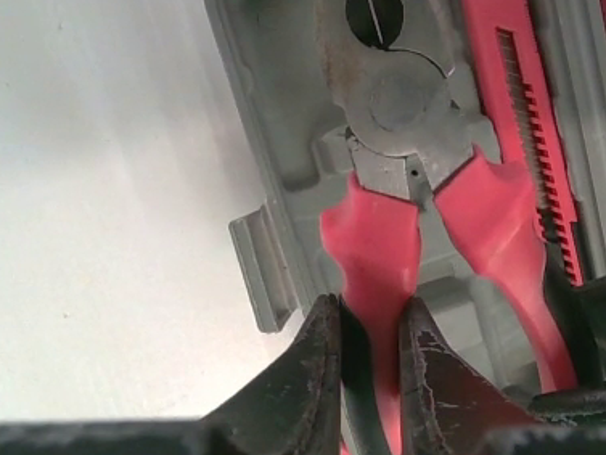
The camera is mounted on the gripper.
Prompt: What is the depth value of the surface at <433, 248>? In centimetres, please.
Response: That's 23.2 centimetres.

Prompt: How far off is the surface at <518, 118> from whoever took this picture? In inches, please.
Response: Maybe 9.0 inches.

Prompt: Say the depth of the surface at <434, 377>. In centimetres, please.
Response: It's about 9.3 centimetres away.

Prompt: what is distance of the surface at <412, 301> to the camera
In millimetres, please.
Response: Maybe 133 millimetres.

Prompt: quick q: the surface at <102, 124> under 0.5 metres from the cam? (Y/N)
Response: Y

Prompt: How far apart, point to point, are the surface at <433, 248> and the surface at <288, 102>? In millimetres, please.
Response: I get 76 millimetres.

